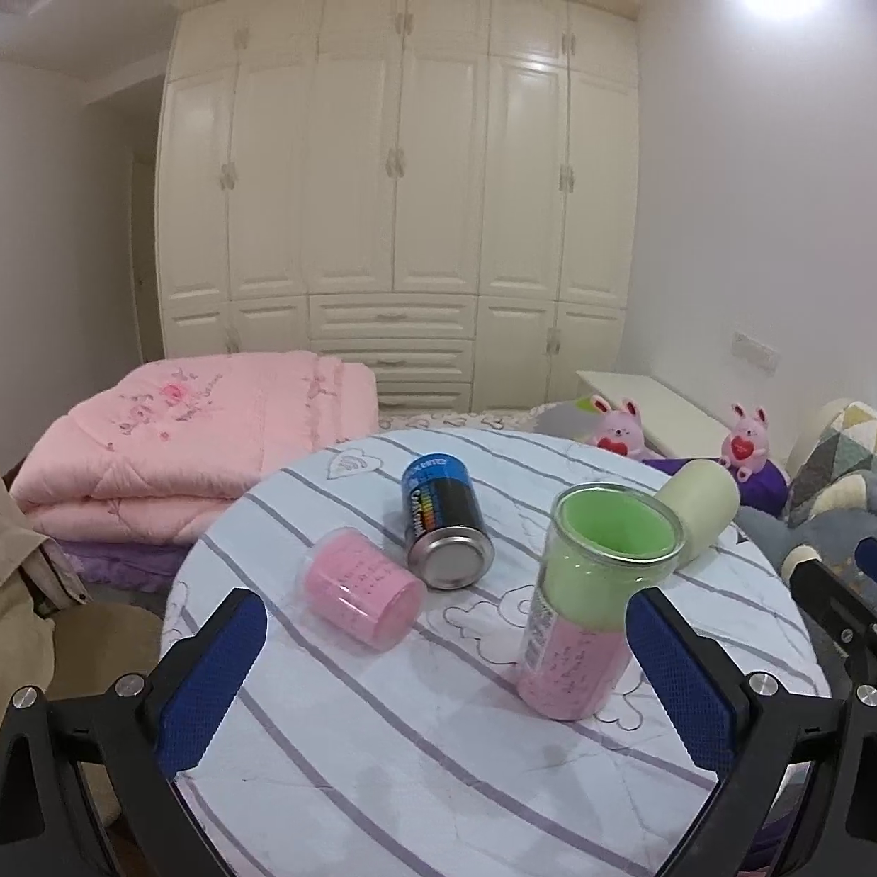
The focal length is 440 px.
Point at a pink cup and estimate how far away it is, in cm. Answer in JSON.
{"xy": [352, 583], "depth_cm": 26.0}
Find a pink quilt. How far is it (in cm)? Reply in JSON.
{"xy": [155, 455], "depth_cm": 77.0}
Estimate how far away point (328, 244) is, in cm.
173.4
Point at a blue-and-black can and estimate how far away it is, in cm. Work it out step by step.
Location: (450, 551)
Endpoints: (405, 534), (479, 509)
Size in the image = √((479 − 405)² + (534 − 509)²) = 78 px
Real size ≈ 5.8 cm
Depth = focal length × real size / size in the image = 440 × 5.8 / 78 = 32.7 cm
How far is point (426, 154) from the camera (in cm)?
157.6
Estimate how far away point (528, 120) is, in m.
1.516
